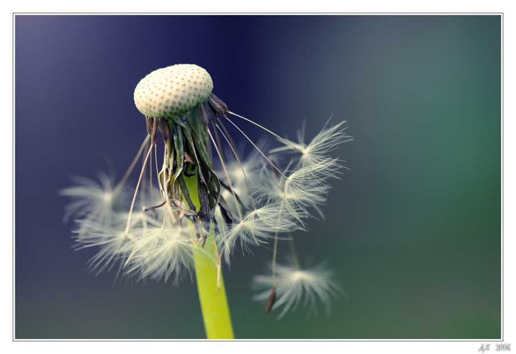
The dandelion stem at (210,281) is approximately 4 millimetres in width.
